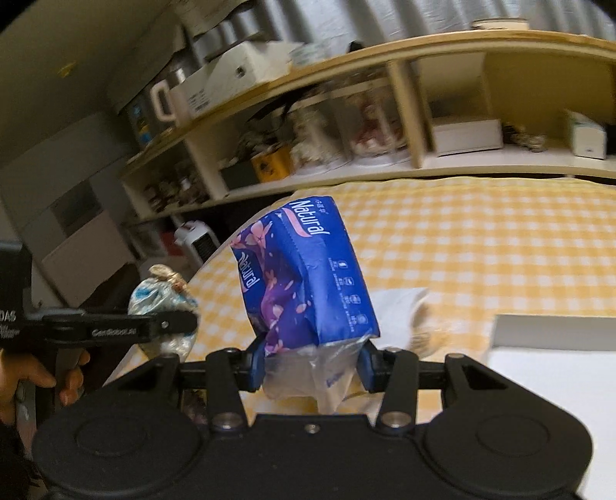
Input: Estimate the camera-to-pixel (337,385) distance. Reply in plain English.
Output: Roughly 4.6 in from the viewpoint.
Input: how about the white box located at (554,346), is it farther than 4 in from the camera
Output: yes
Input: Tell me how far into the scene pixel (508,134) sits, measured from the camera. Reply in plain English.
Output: Estimated at 21.1 in.
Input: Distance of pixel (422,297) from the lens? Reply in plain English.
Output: 12.0 in, roughly.
